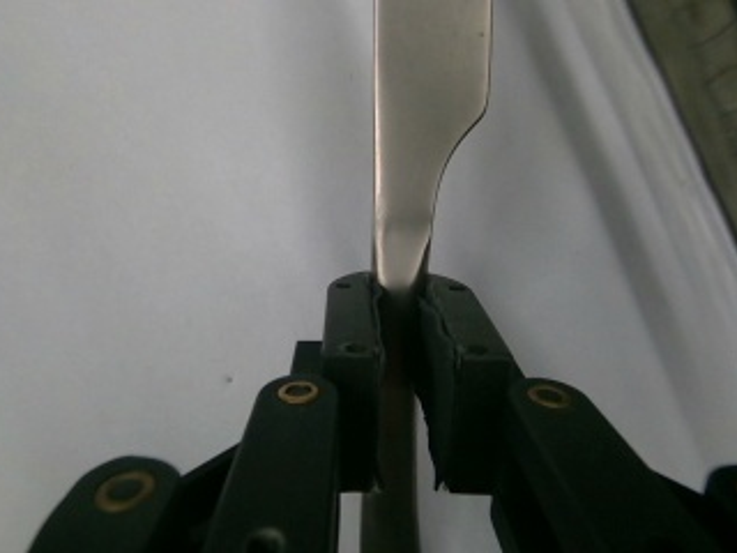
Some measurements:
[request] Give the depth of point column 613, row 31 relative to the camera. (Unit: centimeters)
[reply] Approximately 13.6 centimeters.
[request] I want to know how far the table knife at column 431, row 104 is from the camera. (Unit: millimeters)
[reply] 88 millimeters from the camera.
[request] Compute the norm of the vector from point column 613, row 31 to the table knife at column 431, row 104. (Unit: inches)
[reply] ~3.2 inches
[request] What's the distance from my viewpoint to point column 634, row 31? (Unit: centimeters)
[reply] Point column 634, row 31 sits about 13.6 centimeters away.
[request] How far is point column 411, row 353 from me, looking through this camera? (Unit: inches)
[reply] Roughly 3.7 inches.
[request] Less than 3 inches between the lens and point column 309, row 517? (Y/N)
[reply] Y
